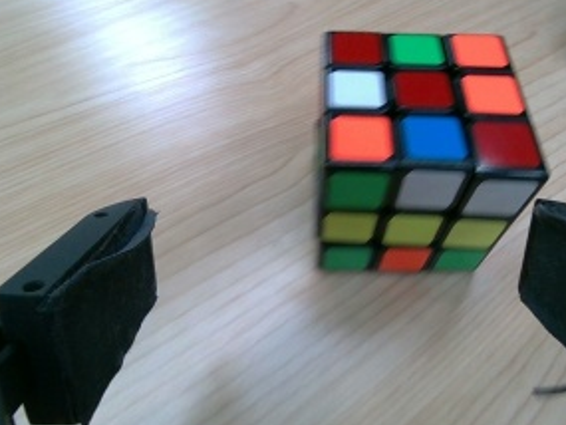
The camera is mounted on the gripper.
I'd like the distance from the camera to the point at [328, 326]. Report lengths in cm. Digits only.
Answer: 14.0
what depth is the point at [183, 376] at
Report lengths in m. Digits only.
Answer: 0.132
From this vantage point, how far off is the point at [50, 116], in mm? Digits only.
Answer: 195
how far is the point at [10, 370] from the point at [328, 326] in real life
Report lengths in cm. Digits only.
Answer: 9.6
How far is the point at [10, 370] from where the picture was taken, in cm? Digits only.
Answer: 6.3
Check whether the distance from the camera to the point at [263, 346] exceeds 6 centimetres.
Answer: yep
